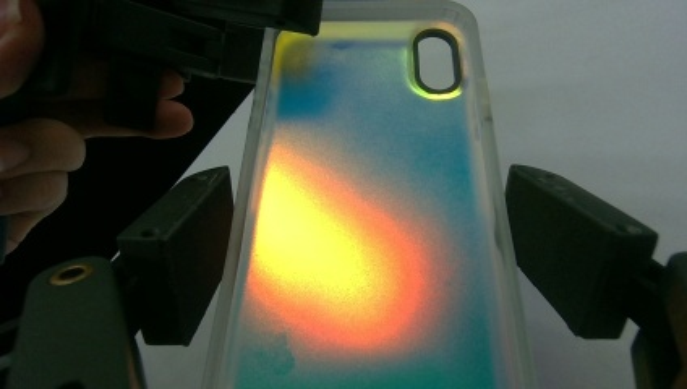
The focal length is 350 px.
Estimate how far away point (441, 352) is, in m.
0.07
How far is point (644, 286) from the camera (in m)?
0.07
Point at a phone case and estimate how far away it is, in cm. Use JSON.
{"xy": [368, 303], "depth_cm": 7.7}
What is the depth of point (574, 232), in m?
0.07
